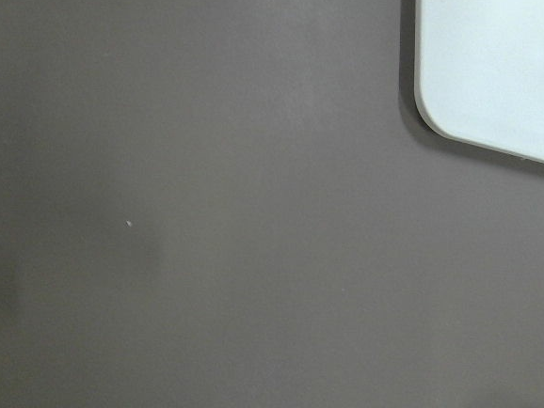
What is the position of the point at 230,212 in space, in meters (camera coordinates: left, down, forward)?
(0.025, 0.005, 0.256)

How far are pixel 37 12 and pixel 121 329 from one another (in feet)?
0.558

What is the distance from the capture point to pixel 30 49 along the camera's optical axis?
0.221 metres

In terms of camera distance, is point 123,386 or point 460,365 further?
point 460,365

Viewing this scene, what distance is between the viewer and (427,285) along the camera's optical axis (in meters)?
0.313

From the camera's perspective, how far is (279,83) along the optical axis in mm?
282

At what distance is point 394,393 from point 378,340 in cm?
3.6

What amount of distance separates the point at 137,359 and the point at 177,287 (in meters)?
0.041

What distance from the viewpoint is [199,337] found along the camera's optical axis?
0.239 meters

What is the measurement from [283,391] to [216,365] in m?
0.045

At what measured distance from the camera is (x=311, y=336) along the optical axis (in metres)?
0.268

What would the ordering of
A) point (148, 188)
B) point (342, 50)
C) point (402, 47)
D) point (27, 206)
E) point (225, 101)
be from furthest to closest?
1. point (402, 47)
2. point (342, 50)
3. point (225, 101)
4. point (148, 188)
5. point (27, 206)

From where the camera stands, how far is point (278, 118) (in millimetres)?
278

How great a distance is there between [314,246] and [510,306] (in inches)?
7.20

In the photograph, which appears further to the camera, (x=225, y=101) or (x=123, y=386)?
(x=225, y=101)

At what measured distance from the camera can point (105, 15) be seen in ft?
0.787

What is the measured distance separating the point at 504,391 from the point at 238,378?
21.8 cm

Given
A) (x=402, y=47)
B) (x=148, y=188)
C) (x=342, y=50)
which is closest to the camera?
(x=148, y=188)

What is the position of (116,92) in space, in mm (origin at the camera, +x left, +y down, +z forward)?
(85, -61, 237)

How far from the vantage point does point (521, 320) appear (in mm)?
350

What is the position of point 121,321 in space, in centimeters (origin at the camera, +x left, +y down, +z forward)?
(7.7, 6.0, 22.3)

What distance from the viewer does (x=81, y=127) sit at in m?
0.227
